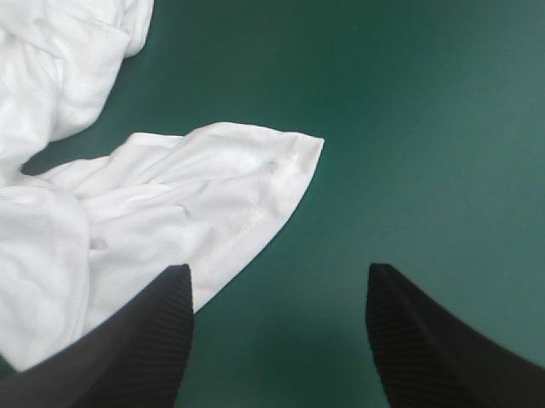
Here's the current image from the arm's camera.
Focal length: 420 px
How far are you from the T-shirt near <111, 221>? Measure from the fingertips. About 17.2 cm
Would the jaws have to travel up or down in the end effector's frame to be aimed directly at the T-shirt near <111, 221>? Down
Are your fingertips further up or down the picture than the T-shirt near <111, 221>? Down
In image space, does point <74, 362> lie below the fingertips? Yes
